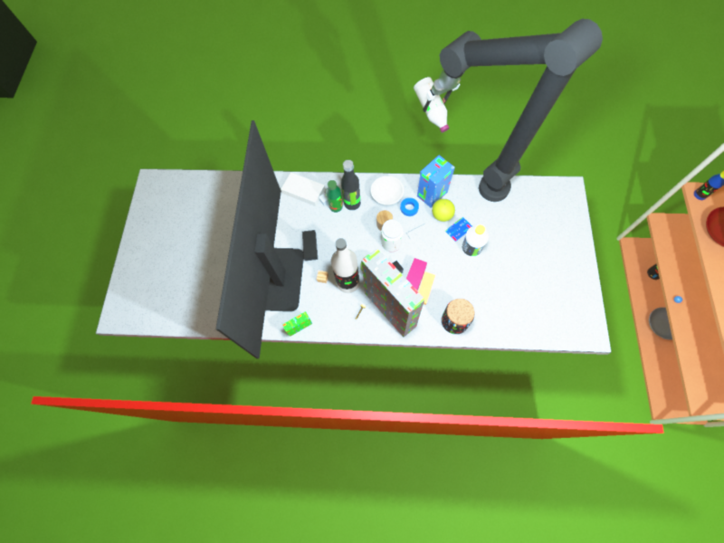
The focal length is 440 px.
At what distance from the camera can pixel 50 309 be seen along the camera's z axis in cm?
221.5

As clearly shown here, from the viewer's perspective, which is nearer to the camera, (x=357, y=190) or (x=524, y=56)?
(x=524, y=56)

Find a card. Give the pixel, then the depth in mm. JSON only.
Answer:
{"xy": [458, 229], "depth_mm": 1505}

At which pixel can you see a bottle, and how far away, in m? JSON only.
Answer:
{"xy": [434, 106], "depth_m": 1.474}

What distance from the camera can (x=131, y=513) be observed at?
6.117ft

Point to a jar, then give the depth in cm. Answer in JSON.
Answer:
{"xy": [458, 316], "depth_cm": 127.8}

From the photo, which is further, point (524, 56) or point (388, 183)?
point (388, 183)

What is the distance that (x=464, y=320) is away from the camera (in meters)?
1.272

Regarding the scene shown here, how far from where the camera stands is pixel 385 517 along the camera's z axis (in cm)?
182.5

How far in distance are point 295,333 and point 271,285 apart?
0.181m

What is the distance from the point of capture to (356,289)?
142.9cm

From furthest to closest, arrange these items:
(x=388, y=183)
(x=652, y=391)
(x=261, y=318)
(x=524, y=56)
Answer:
(x=652, y=391) → (x=388, y=183) → (x=261, y=318) → (x=524, y=56)

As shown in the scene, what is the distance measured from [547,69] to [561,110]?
1.739 m

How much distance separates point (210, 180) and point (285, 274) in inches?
18.92

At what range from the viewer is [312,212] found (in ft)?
5.089

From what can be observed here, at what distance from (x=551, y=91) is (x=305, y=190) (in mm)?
824

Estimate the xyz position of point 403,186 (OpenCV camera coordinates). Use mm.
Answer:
(142, -291, 1530)

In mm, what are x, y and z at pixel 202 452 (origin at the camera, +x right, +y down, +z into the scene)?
(-698, 793, 1942)

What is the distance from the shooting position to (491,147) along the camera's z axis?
2475 mm

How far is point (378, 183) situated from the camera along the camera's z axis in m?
1.557
